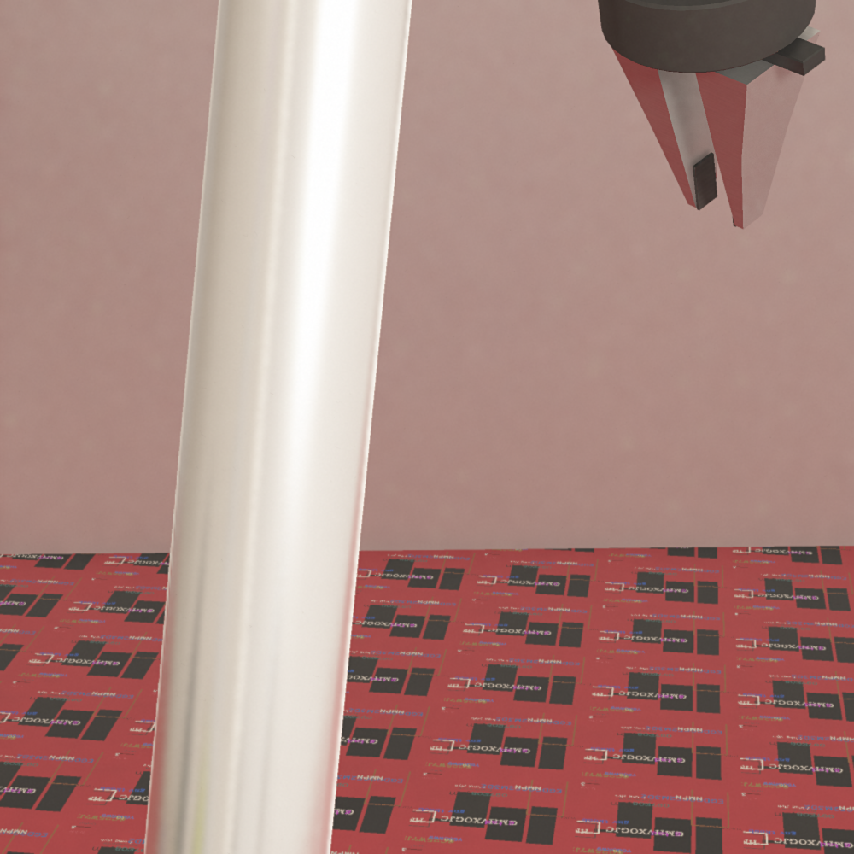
Prompt: Compute the depth of the spot at x=341, y=788 in camera coordinates. (in metres) Roughly is fine. Answer in JSON.
Response: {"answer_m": 2.8}

Prompt: Report the depth value at the spot at x=91, y=26. (in metres) Roughly is fine. Answer in JSON.
Response: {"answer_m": 3.4}

Prompt: Could you estimate how far the spot at x=561, y=528 is from the camera? (in metres) Roughly is fine. Answer in JSON.
Response: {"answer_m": 3.6}

Prompt: Which is further into the scene, the spot at x=831, y=850 or the spot at x=352, y=665? Answer in JSON.
Response: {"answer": "spot at x=352, y=665"}

Prompt: Report the depth value at the spot at x=286, y=73. (in metres) Roughly is fine. Answer in JSON.
Response: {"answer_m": 0.5}

